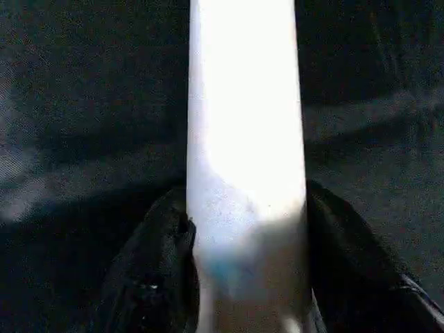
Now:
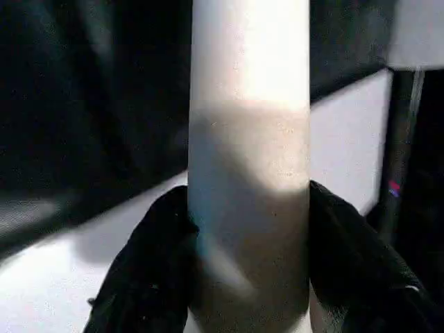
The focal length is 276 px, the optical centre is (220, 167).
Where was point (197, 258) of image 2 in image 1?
moved
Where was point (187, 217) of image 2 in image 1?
on the gripper
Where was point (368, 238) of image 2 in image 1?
on the gripper
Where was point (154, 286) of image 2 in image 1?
on the gripper
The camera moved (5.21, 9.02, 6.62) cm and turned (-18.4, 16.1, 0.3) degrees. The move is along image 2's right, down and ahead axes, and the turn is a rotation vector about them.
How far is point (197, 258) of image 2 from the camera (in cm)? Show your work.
Same point in image 1: it moved, so can't triangulate
Estimated depth ≈ 8.4 cm
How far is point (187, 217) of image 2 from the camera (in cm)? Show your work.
Same point in image 1: it moves with the camera, so can't triangulate
Estimated depth ≈ 8.9 cm
